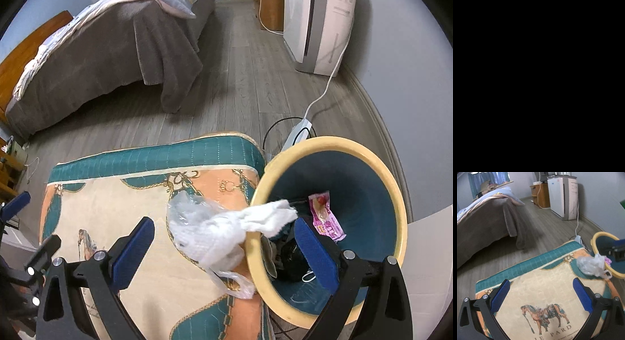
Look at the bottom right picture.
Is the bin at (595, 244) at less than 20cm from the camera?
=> no
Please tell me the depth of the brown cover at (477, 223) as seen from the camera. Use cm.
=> 43.6
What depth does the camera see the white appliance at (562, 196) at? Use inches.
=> 26.5
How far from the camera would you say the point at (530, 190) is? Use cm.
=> 217.2
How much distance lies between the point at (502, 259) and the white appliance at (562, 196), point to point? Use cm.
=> 89.0
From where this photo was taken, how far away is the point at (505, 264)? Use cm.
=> 60.9
